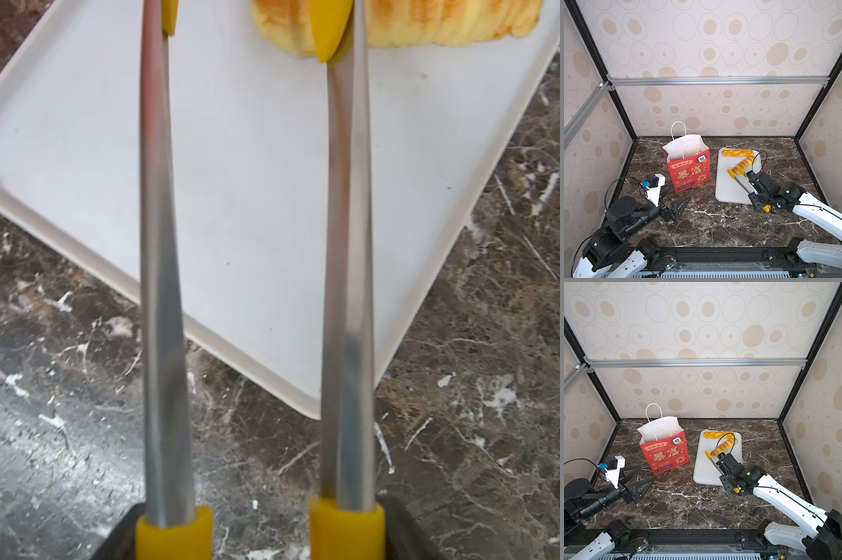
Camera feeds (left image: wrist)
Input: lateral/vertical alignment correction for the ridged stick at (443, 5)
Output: Right: 11.2 cm, up: 13.2 cm
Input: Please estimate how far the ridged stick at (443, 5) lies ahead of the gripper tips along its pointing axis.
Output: 23.6 cm
